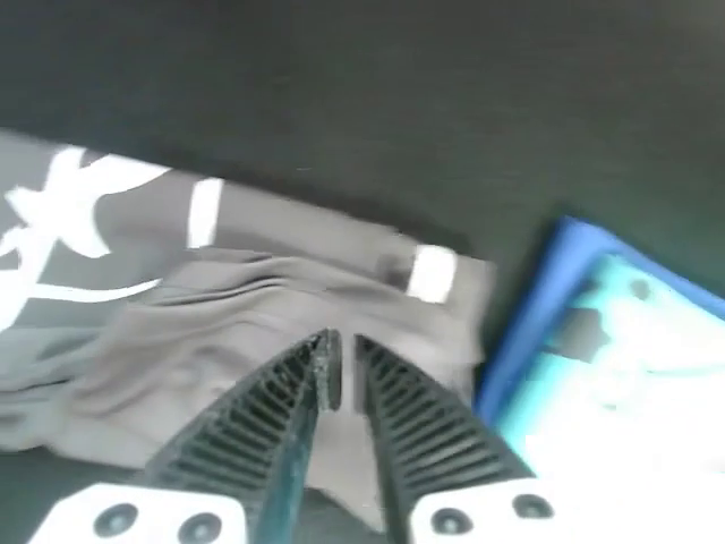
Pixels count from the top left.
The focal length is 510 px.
Need depth of the surface at (291, 82) from the camera.
[A] 0.211 m
[B] 0.474 m
[C] 0.141 m
[D] 0.316 m
Answer: [A] 0.211 m
is the surface at (125, 366) further away than 0.08 m from cam
[A] Yes
[B] No
Answer: [A] Yes
From where this photo was taken, how far away is the surface at (199, 268)?
[A] 0.096 m
[B] 0.163 m
Answer: [B] 0.163 m
Between the surface at (657, 177) and the surface at (632, 371), what's closest to the camera?
[A] the surface at (657, 177)
[B] the surface at (632, 371)
Answer: [B] the surface at (632, 371)
What is the depth value of the surface at (349, 158)?
[A] 0.215 m
[B] 0.343 m
[C] 0.135 m
[D] 0.085 m
Answer: [A] 0.215 m
